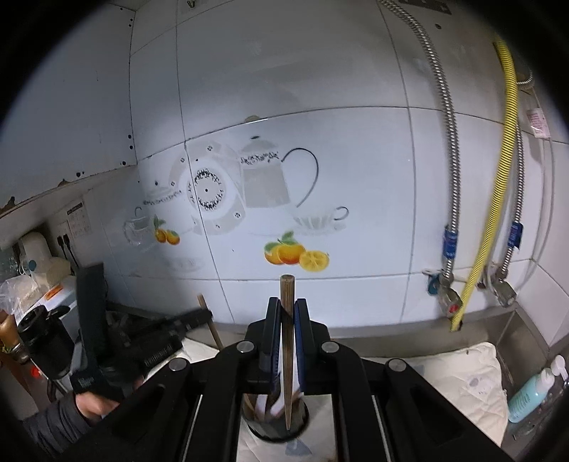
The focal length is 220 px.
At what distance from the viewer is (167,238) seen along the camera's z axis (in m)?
0.374

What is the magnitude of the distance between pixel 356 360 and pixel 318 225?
9.87 inches

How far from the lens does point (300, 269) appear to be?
1.127ft

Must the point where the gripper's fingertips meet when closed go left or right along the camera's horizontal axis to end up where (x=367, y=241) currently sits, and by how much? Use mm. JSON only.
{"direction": "right", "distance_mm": 118}

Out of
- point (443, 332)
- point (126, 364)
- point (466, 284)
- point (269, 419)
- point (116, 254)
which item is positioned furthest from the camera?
point (116, 254)

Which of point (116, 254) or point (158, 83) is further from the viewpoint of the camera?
point (116, 254)

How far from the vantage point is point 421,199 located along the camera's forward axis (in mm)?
260

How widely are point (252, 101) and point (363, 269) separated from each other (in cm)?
29.8

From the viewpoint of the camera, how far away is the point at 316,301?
14.33 inches

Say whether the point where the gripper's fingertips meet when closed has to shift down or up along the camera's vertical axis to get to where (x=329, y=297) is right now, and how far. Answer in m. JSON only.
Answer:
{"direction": "down", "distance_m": 0.052}

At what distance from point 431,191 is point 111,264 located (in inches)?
28.66

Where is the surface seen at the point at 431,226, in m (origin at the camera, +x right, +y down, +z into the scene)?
(0.217, -0.028, 0.271)

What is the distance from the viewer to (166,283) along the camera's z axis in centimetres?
42.8

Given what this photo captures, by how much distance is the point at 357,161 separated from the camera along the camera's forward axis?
0.261 metres

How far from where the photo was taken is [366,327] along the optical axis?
14.26 inches

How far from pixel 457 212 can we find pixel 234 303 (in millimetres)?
405

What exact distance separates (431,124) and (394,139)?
64 millimetres

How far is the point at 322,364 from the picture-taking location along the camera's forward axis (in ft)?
0.241

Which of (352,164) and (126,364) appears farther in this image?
(352,164)

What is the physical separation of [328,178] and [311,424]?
41.0 centimetres

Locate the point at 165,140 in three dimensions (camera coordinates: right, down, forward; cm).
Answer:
(-20.1, -17.5, 29.5)

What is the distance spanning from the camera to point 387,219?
0.283 metres

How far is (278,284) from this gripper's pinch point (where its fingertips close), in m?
0.238

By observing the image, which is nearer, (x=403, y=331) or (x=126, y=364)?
(x=126, y=364)

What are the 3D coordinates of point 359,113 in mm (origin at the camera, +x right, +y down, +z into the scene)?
(95, -171, 234)

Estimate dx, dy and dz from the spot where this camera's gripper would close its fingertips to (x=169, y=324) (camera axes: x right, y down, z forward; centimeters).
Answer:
(-13.2, 5.3, 8.0)

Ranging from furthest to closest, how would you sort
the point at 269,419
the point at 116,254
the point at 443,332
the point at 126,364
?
the point at 116,254, the point at 443,332, the point at 269,419, the point at 126,364
